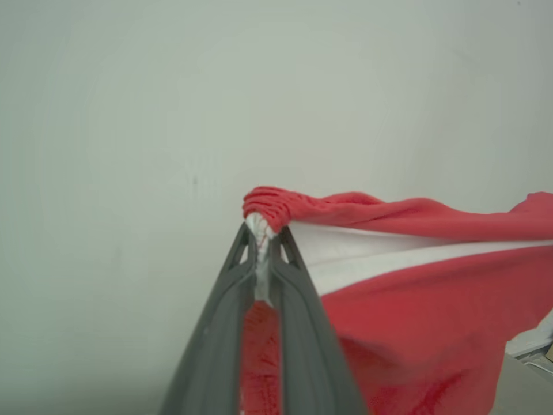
Query: Hey, which is nearer the camera, the point at (473,49) or the point at (159,246)?
Result: point at (159,246)
Query: Along the viewing direction, how far away is the point at (169,18), in centimeters? Digits only.
Result: 26.5
Query: Say how much deeper the point at (447,70) sits than the point at (182,64). Give it in centimeters. Digits only.
Result: 14.4
Query: Verify: the point at (398,70) has smaller depth from the camera than the point at (477,203).
Result: yes
